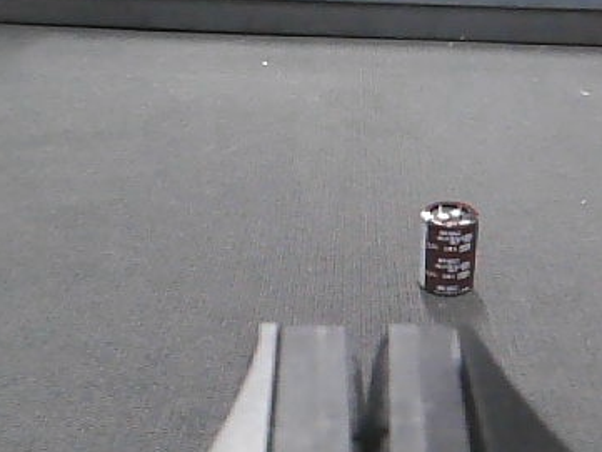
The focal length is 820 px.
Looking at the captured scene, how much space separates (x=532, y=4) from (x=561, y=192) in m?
0.43

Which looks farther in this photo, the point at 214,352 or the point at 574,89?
the point at 574,89

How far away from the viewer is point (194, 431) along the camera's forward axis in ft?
1.13

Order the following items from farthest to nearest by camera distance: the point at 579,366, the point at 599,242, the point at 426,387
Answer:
the point at 599,242, the point at 579,366, the point at 426,387

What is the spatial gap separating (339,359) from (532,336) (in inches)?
12.68

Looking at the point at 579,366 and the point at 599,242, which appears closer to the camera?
the point at 579,366

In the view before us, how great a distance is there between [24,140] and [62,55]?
21.8 cm

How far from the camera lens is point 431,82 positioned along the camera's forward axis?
0.75 meters

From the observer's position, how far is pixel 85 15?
89.5 cm

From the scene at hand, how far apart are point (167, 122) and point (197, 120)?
23 mm

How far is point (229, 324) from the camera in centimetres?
41.2

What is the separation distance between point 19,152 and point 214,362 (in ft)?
0.95

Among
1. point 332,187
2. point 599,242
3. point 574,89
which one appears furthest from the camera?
point 574,89

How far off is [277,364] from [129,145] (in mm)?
526

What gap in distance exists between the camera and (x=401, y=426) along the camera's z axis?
0.09 meters

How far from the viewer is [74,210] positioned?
0.52 meters

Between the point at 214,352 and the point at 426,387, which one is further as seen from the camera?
the point at 214,352

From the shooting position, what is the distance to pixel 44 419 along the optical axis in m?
0.35

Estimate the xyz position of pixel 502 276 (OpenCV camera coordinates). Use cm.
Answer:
(11.1, 2.8, 45.0)

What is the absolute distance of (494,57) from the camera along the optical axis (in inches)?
32.53

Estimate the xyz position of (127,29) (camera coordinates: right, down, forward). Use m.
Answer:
(-0.188, -0.214, 0.898)

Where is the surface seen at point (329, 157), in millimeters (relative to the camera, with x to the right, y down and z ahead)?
(20, -50, 594)

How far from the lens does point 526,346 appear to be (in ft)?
1.29
